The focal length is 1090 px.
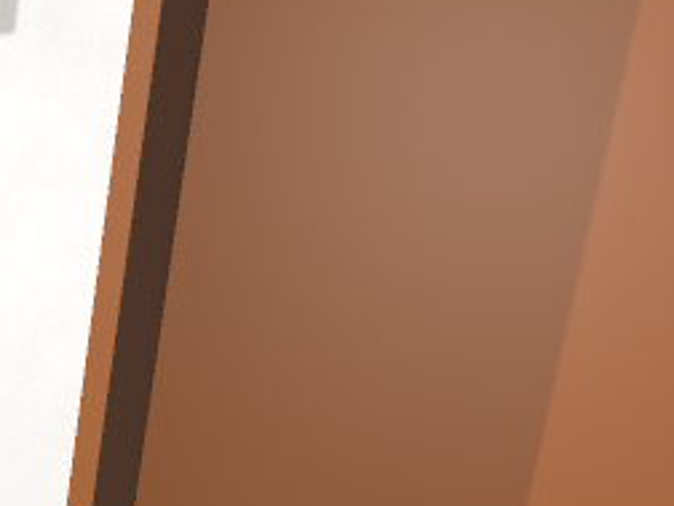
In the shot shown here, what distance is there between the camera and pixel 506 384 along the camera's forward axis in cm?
23.9

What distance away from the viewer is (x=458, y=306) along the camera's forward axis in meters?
0.24

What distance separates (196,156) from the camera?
23.4cm

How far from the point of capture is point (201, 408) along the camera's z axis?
246mm

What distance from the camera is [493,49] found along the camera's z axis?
0.732ft

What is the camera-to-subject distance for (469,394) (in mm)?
240
